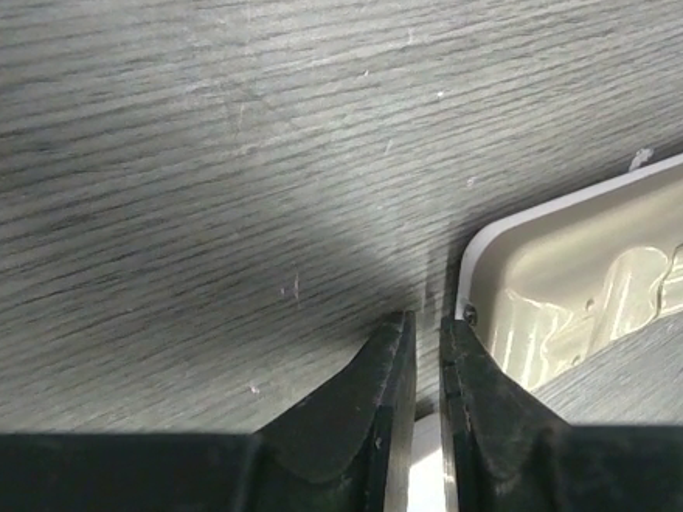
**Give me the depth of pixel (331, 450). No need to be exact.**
Maybe 7 centimetres.

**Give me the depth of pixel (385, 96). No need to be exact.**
Maybe 12 centimetres.

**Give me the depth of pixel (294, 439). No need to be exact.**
Maybe 8 centimetres.

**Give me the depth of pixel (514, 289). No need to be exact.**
Maybe 14 centimetres.

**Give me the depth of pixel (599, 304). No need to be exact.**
Maybe 15 centimetres.

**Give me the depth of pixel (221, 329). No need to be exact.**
Maybe 12 centimetres.

